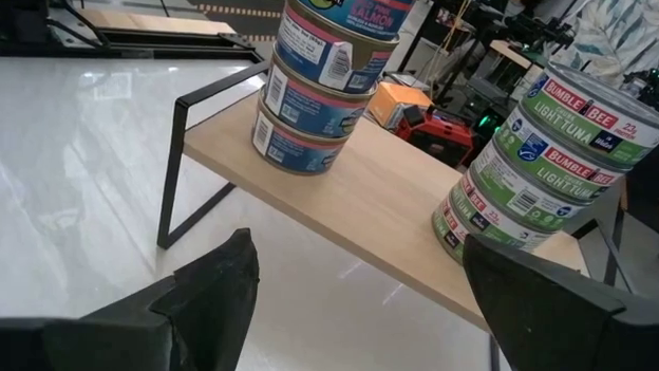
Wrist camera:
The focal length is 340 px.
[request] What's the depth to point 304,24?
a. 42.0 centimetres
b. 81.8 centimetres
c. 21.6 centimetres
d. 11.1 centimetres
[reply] c.
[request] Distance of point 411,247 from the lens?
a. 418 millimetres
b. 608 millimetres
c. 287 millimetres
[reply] c.
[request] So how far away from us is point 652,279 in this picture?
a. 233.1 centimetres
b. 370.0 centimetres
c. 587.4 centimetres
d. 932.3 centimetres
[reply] a.
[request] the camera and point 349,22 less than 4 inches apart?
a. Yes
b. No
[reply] b.
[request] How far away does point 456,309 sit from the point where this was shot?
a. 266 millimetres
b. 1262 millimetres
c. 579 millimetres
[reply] a.
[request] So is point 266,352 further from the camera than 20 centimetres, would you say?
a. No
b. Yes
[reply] b.
